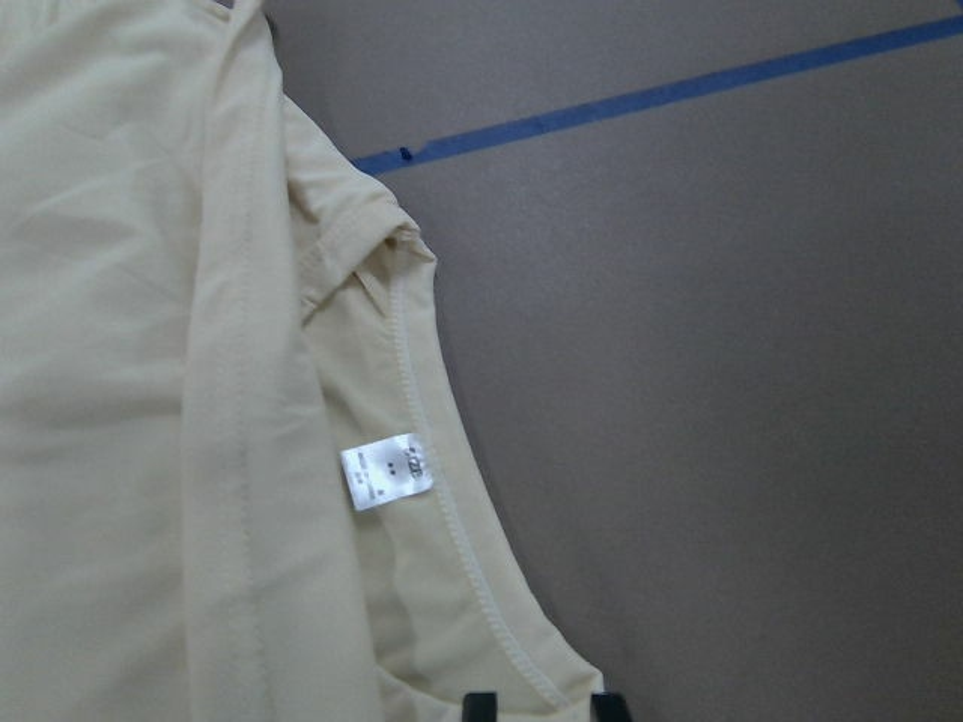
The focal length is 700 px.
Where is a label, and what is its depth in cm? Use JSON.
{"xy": [385, 470], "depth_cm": 22.2}
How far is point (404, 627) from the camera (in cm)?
20.6
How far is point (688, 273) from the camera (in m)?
0.26
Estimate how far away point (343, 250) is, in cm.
25.1
